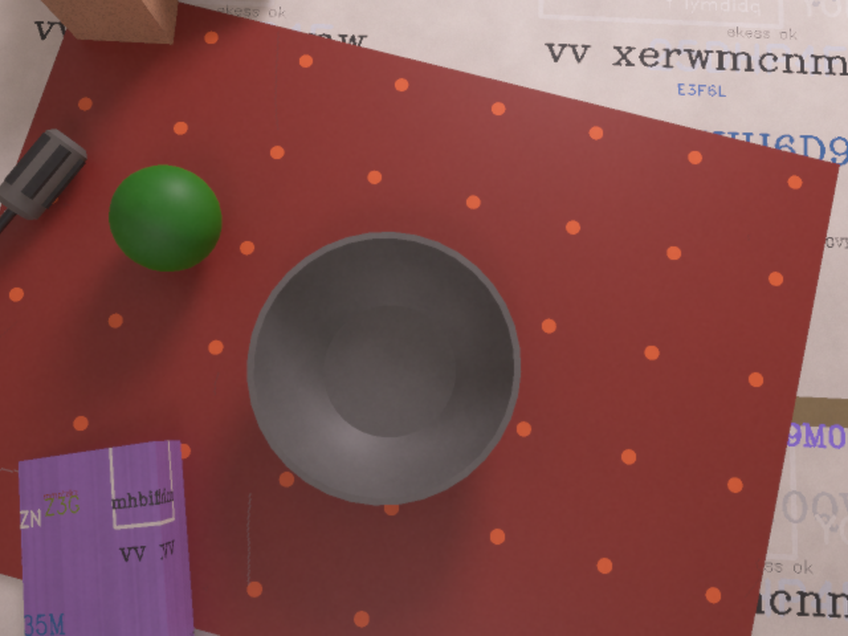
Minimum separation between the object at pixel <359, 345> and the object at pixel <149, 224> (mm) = 41
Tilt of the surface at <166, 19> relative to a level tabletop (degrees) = 90
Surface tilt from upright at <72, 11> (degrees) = 0
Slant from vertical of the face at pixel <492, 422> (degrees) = 27
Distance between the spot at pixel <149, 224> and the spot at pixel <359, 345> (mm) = 110
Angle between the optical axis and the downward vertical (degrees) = 9
